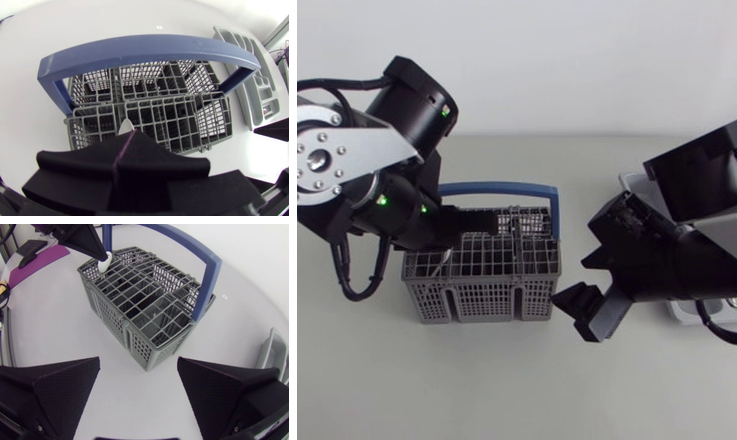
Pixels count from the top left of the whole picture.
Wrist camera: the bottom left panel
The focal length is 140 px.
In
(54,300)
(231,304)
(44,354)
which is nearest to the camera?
(44,354)

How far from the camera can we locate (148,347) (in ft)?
0.57

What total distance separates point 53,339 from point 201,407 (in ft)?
1.05

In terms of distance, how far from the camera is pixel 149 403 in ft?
0.74

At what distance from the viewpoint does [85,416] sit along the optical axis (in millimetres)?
199

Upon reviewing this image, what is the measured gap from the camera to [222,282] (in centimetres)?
42.9

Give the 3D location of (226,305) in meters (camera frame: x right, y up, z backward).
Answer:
(0.256, 0.078, -0.366)

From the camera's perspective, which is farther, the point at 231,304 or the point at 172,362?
the point at 231,304

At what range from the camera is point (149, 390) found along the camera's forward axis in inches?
9.33

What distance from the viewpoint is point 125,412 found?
213 millimetres

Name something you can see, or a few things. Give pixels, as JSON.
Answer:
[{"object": "organizer", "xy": [278, 359]}]

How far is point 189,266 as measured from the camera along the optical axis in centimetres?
45.8

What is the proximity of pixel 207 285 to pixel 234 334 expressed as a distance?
256mm

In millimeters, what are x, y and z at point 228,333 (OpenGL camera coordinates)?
(222, -7, -314)

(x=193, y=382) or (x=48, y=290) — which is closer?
(x=193, y=382)

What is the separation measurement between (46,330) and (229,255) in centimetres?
78.2

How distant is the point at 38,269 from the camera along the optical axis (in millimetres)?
415

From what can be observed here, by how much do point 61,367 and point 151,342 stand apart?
117mm
